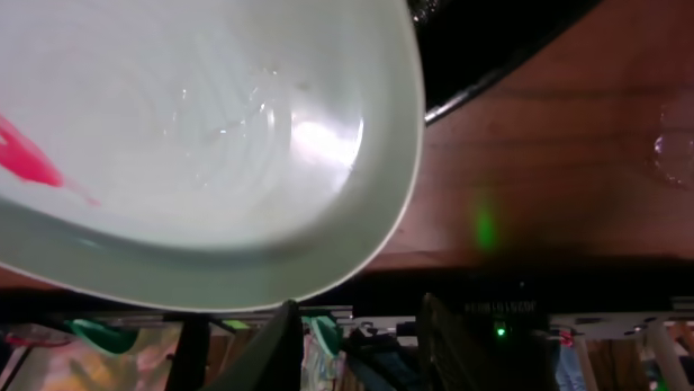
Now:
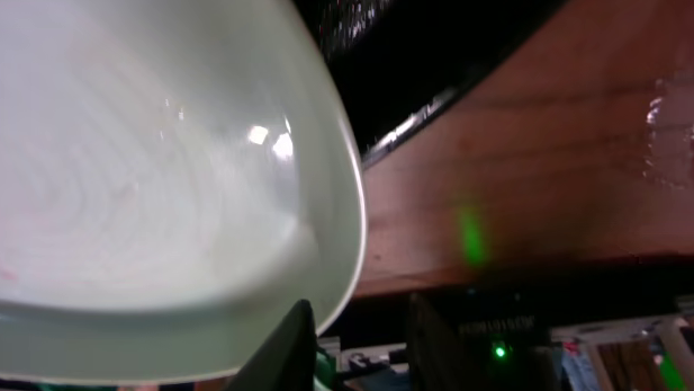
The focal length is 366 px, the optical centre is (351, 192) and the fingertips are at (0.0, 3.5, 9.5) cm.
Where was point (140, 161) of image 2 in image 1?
[232, 109]
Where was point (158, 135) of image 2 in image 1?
[251, 88]
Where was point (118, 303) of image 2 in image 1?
[176, 242]
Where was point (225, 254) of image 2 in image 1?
[278, 203]
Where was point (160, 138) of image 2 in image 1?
[253, 90]
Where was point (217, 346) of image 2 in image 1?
[250, 288]
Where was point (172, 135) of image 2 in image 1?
[264, 89]
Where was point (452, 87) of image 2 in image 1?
[497, 68]
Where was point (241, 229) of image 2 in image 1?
[297, 181]
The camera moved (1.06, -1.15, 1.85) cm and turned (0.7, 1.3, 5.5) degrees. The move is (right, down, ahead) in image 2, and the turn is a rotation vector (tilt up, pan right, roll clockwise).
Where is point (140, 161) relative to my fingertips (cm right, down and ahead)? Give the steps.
Match in image 1: (232, 109)
Lens distortion: small
With the camera's turn undone = (232, 109) rotated by (-0.7, -1.3, -5.5) degrees = (216, 125)
Disparity in x = 216 − 140 = 76 px
Pixels from centre = 216 − 351 = -135 px
Depth = (focal length × move right − pixels from centre × move ahead) ÷ disparity = (366 × 1.06 − (-135) × 1.85) ÷ 76 = (387.96 − (-249.75)) ÷ 76 = 637.71 ÷ 76 = 8.4 cm
Right of the camera = (x − centre x) × depth ÷ focal length = (140 − 351) × 8.4 ÷ 366 = -4.8 cm
Down from the camera = (y − centre y) × depth ÷ focal length = (161 − 192) × 8.4 ÷ 366 = -0.7 cm
Offset = (right, down, depth) − fingertips = (-4.8, -0.7, 8.4) − (0.0, 3.5, 9.5) = (-4.8, -4.2, -1.1) cm
Would closing now pinch that exact spot? no
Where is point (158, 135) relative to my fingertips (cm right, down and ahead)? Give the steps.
Match in image 1: (251, 88)
Lens distortion: small
With the camera's turn undone = (251, 88) rotated by (-0.7, -1.3, -5.5) degrees = (233, 103)
Disparity in x = 233 − 158 = 75 px
Pixels from centre = 233 − 351 = -118 px
Depth = (focal length × move right − pixels from centre × move ahead) ÷ disparity = (366 × 1.06 − (-118) × 1.85) ÷ 75 = (387.96 − (-218.3)) ÷ 75 = 606.26 ÷ 75 = 8.1 cm
Right of the camera = (x − centre x) × depth ÷ focal length = (158 − 351) × 8.1 ÷ 366 = -4.3 cm
Down from the camera = (y − centre y) × depth ÷ focal length = (135 − 192) × 8.1 ÷ 366 = -1.3 cm
Offset = (right, down, depth) − fingertips = (-4.3, -1.3, 8.1) − (0.0, 3.5, 9.5) = (-4.3, -4.8, -1.4) cm
Would closing now pinch that exact spot? no
